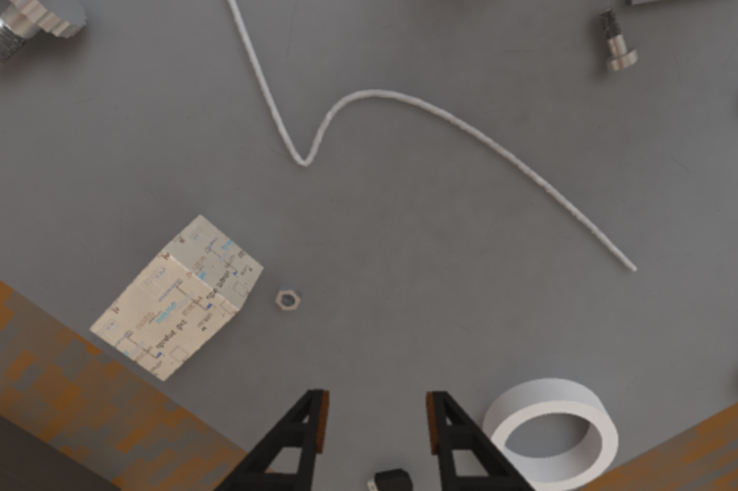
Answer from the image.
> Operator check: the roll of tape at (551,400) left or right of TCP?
right
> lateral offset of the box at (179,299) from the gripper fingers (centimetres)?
left 11.9 cm
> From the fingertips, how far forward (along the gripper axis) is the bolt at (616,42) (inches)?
roughly 7.1 in
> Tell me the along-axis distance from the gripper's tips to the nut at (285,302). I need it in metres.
roughly 0.187 m
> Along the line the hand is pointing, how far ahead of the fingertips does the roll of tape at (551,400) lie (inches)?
roughly 6.4 in
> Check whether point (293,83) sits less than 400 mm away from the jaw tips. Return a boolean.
true
